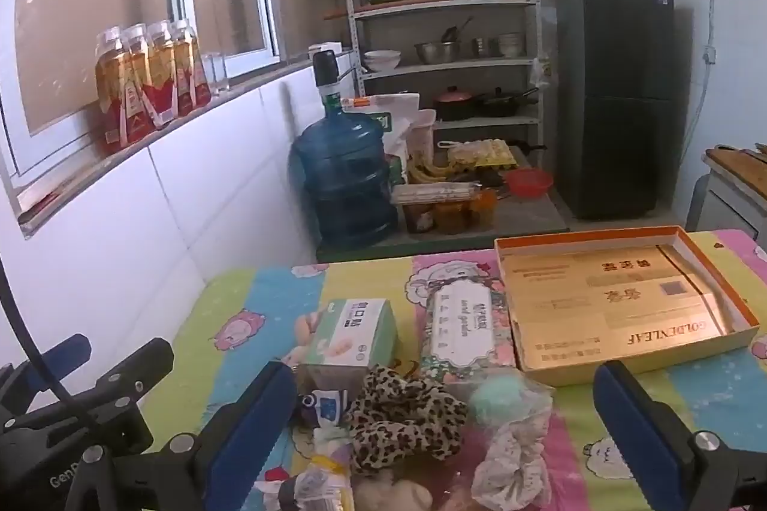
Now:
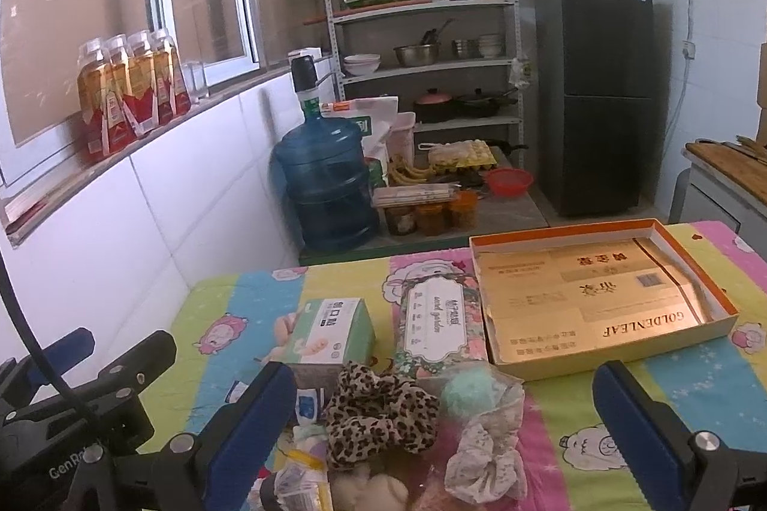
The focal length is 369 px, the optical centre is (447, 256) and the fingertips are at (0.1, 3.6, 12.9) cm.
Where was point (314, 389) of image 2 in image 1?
[337, 390]
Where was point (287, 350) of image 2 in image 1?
[310, 350]
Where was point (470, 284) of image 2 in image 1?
[497, 288]
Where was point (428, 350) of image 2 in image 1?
[456, 354]
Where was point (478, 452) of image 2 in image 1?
[506, 461]
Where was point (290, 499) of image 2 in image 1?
[311, 504]
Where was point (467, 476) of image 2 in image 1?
[494, 484]
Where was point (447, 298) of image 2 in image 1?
[475, 302]
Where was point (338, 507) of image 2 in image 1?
out of view
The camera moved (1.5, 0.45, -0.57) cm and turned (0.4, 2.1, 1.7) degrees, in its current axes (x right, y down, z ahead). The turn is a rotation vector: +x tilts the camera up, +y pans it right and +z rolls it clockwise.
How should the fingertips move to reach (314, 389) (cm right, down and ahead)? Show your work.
Match in image 1: (337, 390)
Lens distortion: too large to triangulate
Depth ≈ 30.6 cm
Right of the camera ≈ -12.1 cm
Down from the camera ≈ 12.2 cm
Offset = (right, down, depth) - fingertips = (-12.1, 12.2, 30.6) - (0.1, 3.6, 12.9) = (-12.2, 8.6, 17.7) cm
Would the fingertips close on that exact spot? no
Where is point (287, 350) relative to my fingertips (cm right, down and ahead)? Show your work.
Match in image 1: (310, 350)
Lens distortion: too large to triangulate
Depth ≈ 32.3 cm
Right of the camera ≈ -15.3 cm
Down from the camera ≈ 9.0 cm
Offset = (right, down, depth) - fingertips = (-15.3, 9.0, 32.3) - (0.1, 3.6, 12.9) = (-15.4, 5.4, 19.4) cm
Would the fingertips close on that exact spot? no
